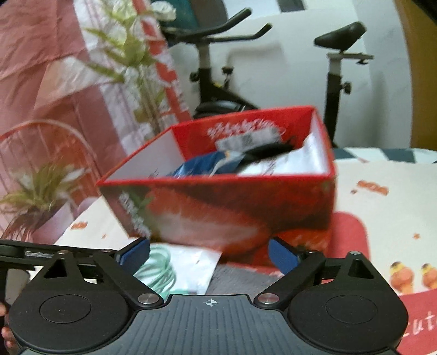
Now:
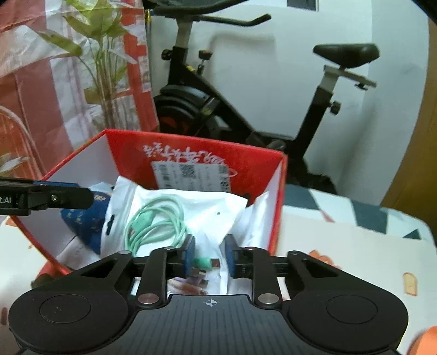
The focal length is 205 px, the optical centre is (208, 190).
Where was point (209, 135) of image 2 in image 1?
hidden
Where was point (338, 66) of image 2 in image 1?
[338, 51]
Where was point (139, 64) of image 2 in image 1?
[173, 87]
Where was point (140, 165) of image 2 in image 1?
[205, 148]
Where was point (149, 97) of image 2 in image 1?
[188, 115]
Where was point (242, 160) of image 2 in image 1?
[286, 118]
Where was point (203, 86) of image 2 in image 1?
[232, 97]
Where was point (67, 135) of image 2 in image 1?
[124, 150]
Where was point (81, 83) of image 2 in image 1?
[129, 105]
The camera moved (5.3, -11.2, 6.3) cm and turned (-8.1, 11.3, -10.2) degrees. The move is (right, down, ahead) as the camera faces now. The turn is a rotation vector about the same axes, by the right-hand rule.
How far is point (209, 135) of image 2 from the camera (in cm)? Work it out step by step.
In image 1: hidden, so can't triangulate
Depth ≈ 86.7 cm
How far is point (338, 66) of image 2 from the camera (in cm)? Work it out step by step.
In image 1: (338, 51)
Lens distortion: too large to triangulate
Depth ≈ 50.6 cm
